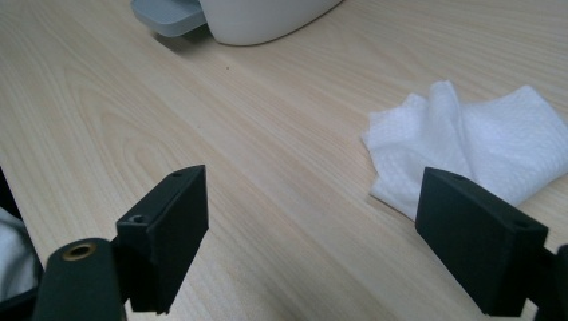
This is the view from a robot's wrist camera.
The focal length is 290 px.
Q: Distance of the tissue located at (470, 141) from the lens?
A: about 0.153 m
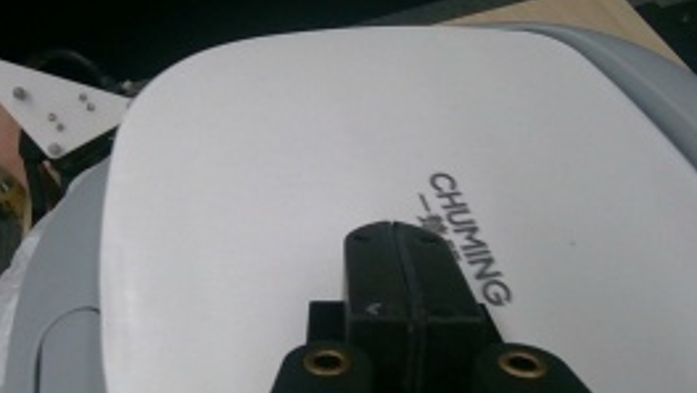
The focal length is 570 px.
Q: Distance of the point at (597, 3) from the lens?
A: about 0.581 m
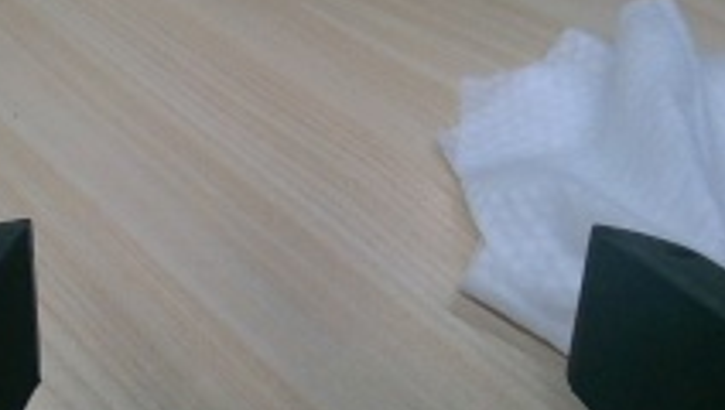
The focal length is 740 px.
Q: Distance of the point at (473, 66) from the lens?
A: about 0.190 m
